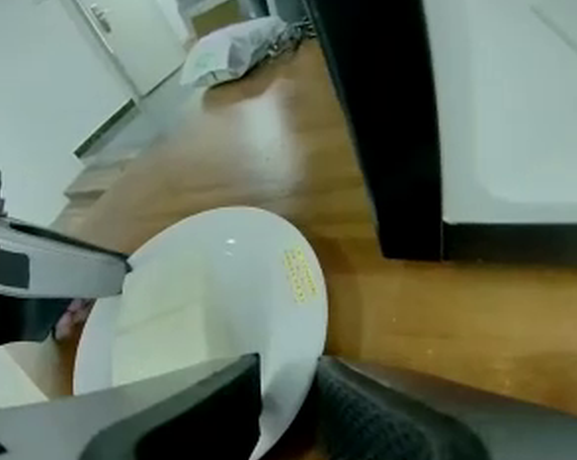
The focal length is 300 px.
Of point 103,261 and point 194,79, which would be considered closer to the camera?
point 103,261

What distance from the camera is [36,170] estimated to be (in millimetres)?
2216

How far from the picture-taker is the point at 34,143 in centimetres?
216.9

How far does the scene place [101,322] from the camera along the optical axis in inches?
6.52

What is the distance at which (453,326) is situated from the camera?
0.347 feet

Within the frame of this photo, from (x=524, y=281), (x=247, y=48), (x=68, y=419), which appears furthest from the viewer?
(x=247, y=48)

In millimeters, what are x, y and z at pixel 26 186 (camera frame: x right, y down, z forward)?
(-2360, -359, 2156)

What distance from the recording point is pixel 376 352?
4.45 inches

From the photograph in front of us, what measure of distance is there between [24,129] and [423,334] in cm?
326.5

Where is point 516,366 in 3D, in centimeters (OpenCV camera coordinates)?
(8.0, 4.9, 8.6)

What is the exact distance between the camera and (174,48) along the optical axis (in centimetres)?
325.7

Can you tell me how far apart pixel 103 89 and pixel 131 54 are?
555 millimetres

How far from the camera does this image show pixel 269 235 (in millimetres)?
148

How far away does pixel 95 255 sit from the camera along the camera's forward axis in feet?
0.519

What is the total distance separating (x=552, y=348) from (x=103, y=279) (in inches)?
8.71

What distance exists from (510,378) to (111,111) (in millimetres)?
3570

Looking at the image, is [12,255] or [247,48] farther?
[247,48]

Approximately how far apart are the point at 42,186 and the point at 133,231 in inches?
116.62

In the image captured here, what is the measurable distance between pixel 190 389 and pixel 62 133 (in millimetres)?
3282

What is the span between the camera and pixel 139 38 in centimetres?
283.2

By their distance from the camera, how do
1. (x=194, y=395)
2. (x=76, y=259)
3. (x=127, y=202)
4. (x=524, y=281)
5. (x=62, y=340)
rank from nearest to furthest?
1. (x=194, y=395)
2. (x=524, y=281)
3. (x=76, y=259)
4. (x=62, y=340)
5. (x=127, y=202)

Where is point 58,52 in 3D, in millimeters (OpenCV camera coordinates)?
(-2247, -1697, 2175)

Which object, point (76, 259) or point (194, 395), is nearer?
point (194, 395)
